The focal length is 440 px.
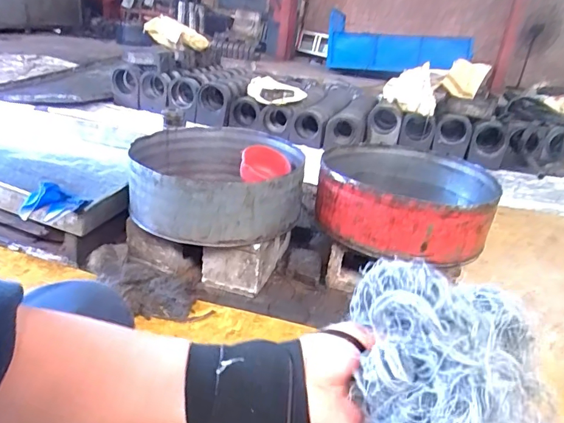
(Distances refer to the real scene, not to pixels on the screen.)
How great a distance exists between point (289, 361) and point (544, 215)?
2187 millimetres

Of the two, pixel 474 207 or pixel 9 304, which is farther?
pixel 474 207

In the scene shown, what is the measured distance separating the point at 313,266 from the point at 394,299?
116.1cm

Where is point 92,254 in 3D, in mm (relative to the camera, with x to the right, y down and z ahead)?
(-609, 137, 1426)

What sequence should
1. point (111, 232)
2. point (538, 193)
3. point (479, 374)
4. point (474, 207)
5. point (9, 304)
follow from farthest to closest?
point (538, 193) > point (111, 232) > point (474, 207) > point (9, 304) > point (479, 374)

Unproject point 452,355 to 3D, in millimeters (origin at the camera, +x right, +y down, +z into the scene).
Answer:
(103, 87, 269)

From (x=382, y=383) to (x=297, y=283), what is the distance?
1145mm

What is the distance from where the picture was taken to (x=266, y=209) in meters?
1.217

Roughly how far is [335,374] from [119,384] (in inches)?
5.72

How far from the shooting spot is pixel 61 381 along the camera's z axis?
286mm

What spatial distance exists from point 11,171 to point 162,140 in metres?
0.668

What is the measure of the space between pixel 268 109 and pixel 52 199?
1.825m

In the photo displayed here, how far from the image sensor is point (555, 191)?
2367 mm

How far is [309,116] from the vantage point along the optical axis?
2798 mm

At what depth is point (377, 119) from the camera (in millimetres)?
2830

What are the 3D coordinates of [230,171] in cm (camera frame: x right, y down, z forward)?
(-19.5, -15.3, 169.2)

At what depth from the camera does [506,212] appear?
208.8 centimetres

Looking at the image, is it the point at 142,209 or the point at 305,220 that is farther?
the point at 305,220

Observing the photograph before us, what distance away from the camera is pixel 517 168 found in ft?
8.466

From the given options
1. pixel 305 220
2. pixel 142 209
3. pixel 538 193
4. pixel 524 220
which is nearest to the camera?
pixel 142 209

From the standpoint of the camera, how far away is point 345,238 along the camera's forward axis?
128.4cm

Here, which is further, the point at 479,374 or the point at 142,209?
the point at 142,209

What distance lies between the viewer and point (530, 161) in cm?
257.7
